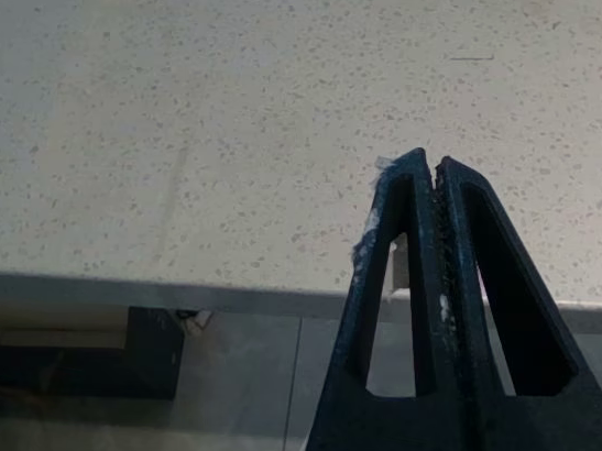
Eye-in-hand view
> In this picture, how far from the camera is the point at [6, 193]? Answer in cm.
40.1 cm from the camera.
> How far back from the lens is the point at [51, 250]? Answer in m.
It's roughly 0.381 m from the lens.
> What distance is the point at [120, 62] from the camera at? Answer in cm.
Depth: 43.5 cm.
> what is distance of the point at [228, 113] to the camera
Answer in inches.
The point at [228, 113] sits about 16.1 in away.
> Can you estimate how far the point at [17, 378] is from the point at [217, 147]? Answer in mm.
Straight line: 955 mm.
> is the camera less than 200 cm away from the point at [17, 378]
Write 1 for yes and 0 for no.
1
